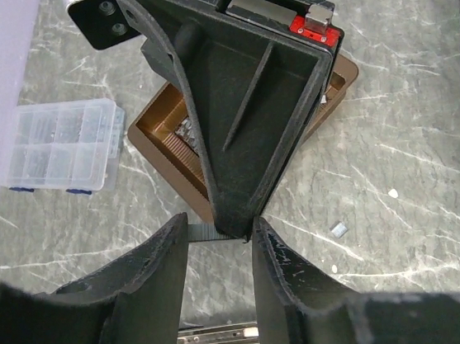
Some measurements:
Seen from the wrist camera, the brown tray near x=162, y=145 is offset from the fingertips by 9.8cm left.
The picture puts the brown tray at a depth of 49.5cm.
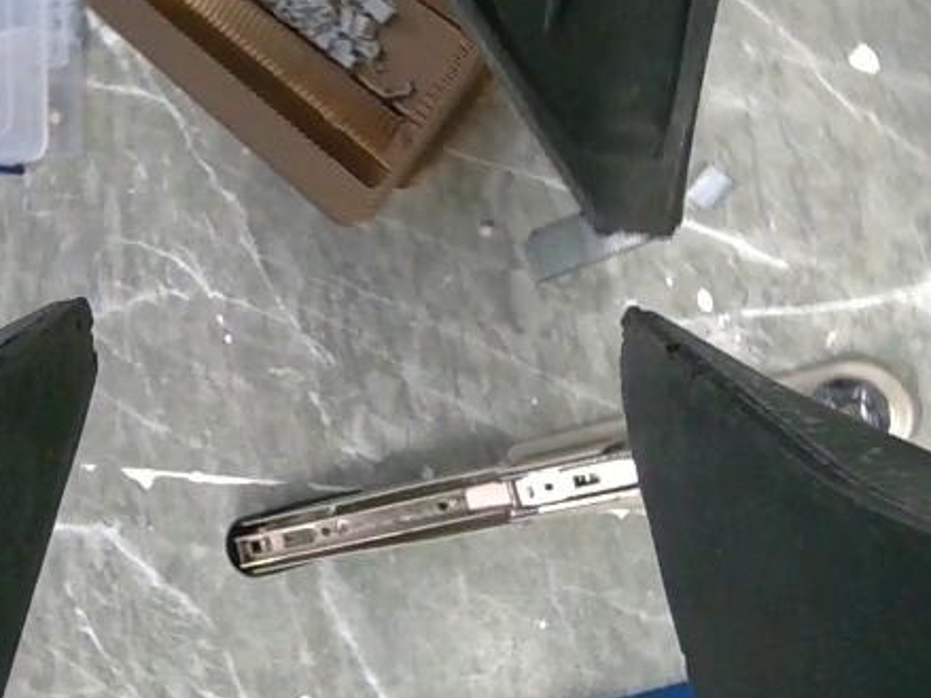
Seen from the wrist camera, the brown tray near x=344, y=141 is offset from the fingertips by 1.6cm left.
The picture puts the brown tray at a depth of 41.2cm.
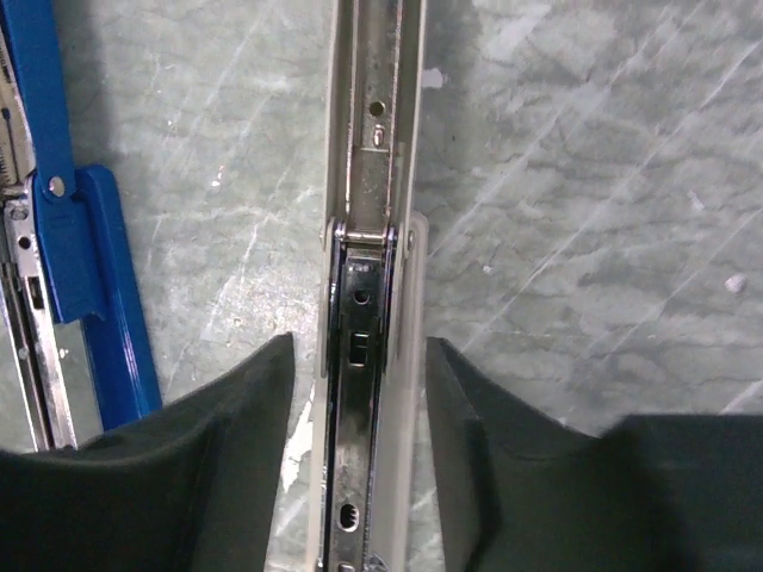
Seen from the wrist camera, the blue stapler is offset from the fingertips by 9.3cm left.
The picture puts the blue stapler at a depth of 15.5cm.
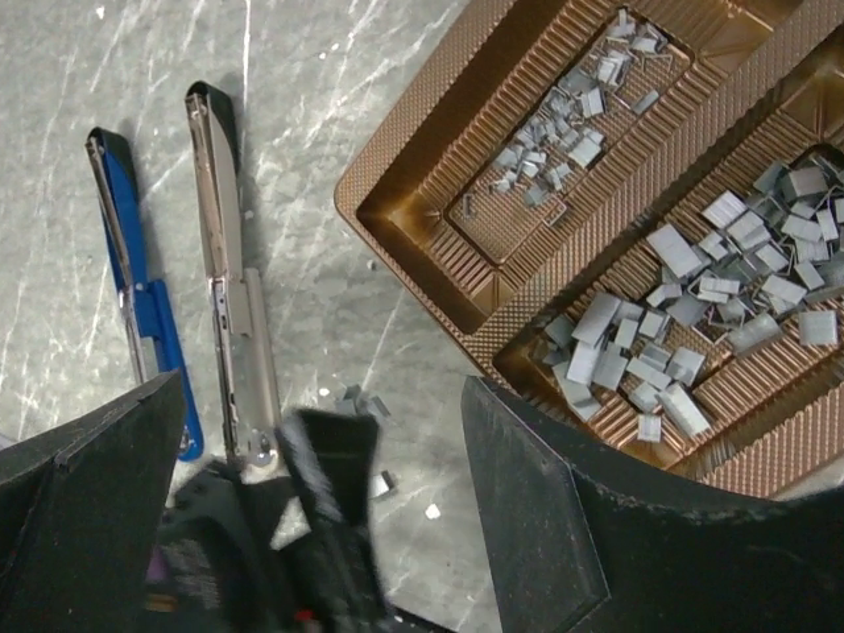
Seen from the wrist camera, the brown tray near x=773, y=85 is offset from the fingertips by 16.8cm right.
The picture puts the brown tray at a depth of 21.6cm.
